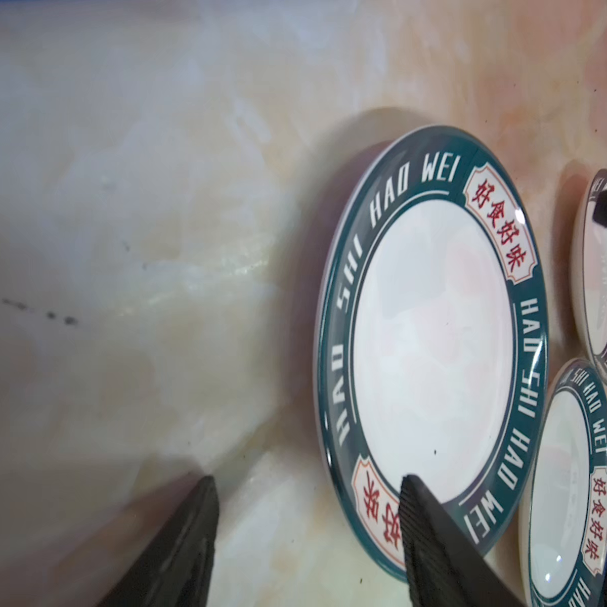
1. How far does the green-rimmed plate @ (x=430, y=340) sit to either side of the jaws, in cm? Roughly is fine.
right 6 cm
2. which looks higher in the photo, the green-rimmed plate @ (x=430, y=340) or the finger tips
the green-rimmed plate @ (x=430, y=340)
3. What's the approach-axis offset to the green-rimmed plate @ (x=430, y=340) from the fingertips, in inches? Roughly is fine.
about 3 in
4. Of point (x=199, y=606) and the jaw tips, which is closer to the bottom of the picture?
point (x=199, y=606)
